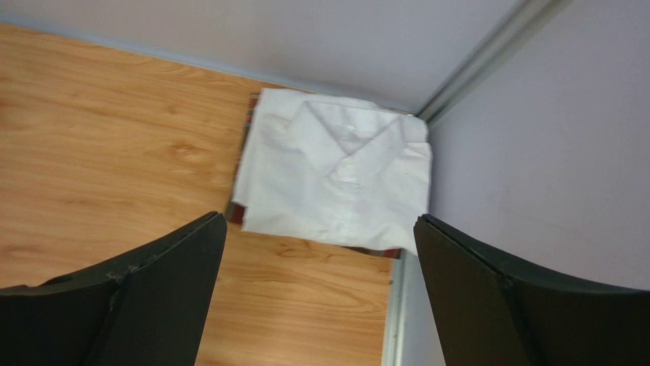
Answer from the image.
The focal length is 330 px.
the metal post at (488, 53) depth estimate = 16.6 inches.
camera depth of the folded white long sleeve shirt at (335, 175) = 19.8 inches.
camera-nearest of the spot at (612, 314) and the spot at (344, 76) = The spot at (612, 314).
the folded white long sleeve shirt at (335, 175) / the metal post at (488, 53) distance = 10.3 inches.
